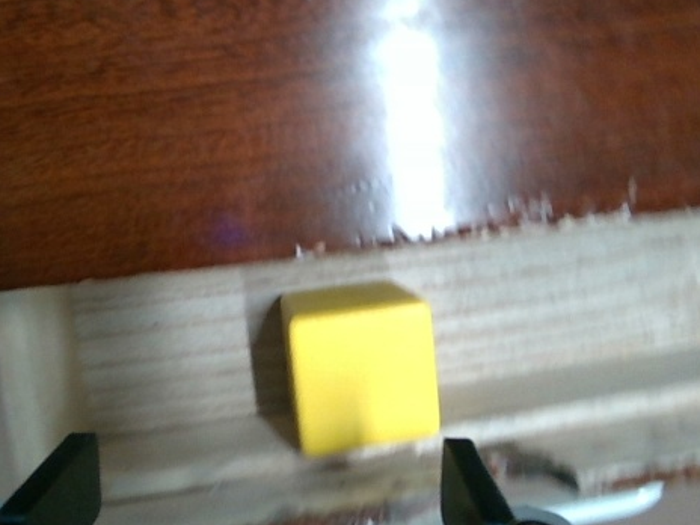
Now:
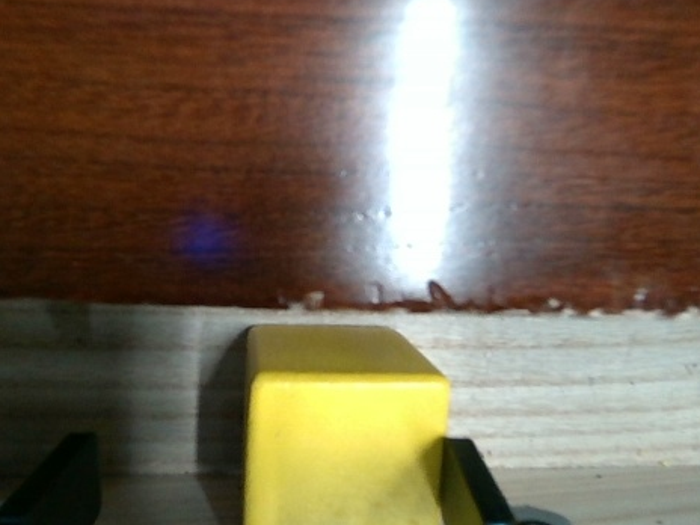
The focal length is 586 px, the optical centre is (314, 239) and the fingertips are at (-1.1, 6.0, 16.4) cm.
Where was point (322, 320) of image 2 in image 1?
[333, 281]
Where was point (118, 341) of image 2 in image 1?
[184, 321]
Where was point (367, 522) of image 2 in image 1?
[387, 413]
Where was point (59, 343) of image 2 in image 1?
[141, 328]
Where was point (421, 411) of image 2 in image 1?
[414, 327]
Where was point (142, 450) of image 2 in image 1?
[215, 400]
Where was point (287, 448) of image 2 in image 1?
[320, 367]
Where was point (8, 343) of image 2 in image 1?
[103, 334]
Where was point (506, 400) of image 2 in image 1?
[487, 323]
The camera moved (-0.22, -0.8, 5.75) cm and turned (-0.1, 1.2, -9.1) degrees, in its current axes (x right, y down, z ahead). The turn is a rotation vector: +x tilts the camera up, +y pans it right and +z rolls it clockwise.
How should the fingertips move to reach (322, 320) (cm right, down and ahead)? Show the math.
Same point in image 1: (333, 281)
Lens distortion: small
Corrected for the turn = (333, 281) rotated by (0.1, -1.2, 9.1) degrees = (314, 281)
Shift in y = 281 - 320 = -39 px
Pixels from centre = 281 - 239 = 42 px
Depth = (focal length · move down - pixels from centre · move ahead) / shift = (586 · (-0.8) - 42 · 5.75) / (-39) = (-468.8 - 241.5) / (-39) = -710.3 / (-39) = 18.2 cm
Right of the camera = (x - centre x) · depth / focal length = (322 - 314) · 18.2 / 586 = 0.2 cm
Down from the camera = (y - centre y) · depth / focal length = (320 - 239) · 18.2 / 586 = 2.5 cm
Offset = (right, down, depth) - fingertips = (0.2, 2.5, 18.2) - (-1.1, 6.0, 16.4) = (1.3, -3.5, 1.8) cm
Between the fingers? no
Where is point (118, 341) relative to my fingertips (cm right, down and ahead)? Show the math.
Same point in image 1: (184, 321)
Lens distortion: small
Corrected for the turn = (184, 321) rotated by (0.1, -1.2, 9.1) degrees = (160, 298)
Shift in y = 298 - 341 = -43 px
Pixels from centre = 298 - 239 = 59 px
Depth = (focal length · move down - pixels from centre · move ahead) / shift = (586 · (-0.8) - 59 · 5.75) / (-43) = (-468.8 - 339.25) / (-43) = -808.05 / (-43) = 18.8 cm
Right of the camera = (x - centre x) · depth / focal length = (118 - 314) · 18.8 / 586 = -6.3 cm
Down from the camera = (y - centre y) · depth / focal length = (341 - 239) · 18.8 / 586 = 3.3 cm
Offset = (right, down, depth) - fingertips = (-6.3, 3.3, 18.8) - (-1.1, 6.0, 16.4) = (-5.2, -2.7, 2.4) cm
Between the fingers? no
